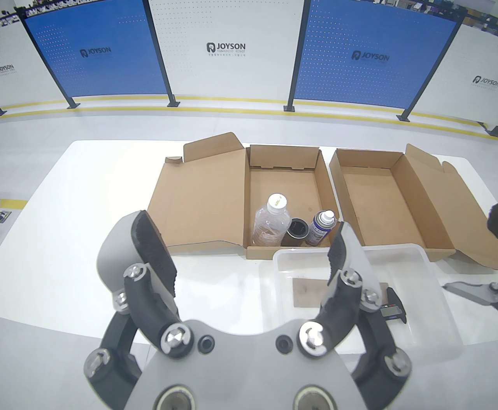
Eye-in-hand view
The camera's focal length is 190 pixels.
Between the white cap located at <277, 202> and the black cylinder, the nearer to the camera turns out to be the white cap.
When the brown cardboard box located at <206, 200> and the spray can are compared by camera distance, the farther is the brown cardboard box.
